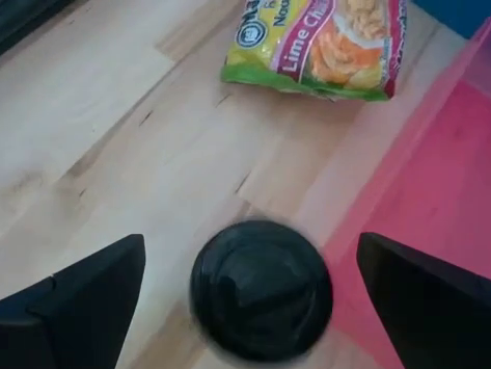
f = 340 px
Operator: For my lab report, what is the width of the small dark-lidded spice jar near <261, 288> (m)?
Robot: Around 0.043 metres, I'd say.
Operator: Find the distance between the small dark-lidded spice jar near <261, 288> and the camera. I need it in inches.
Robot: Maybe 3.8 inches.
